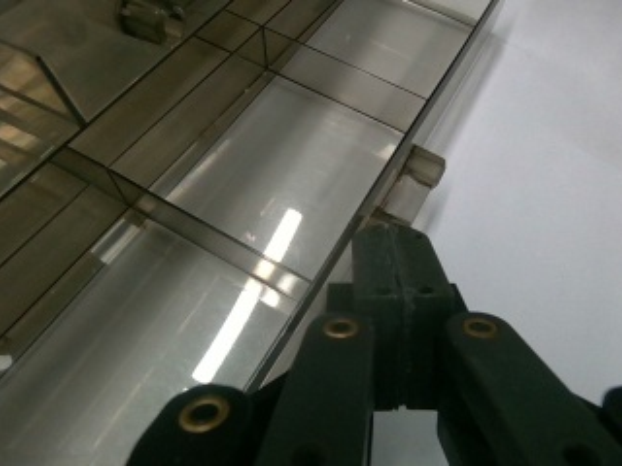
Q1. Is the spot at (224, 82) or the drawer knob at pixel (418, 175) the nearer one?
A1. the drawer knob at pixel (418, 175)

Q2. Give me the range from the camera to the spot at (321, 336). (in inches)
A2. around 2.6 in

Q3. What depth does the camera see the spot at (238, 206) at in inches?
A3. around 5.3 in

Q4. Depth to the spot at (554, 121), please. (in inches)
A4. around 6.1 in

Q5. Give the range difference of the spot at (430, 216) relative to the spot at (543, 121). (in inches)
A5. around -0.8 in

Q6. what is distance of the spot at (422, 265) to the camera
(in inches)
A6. around 3.2 in

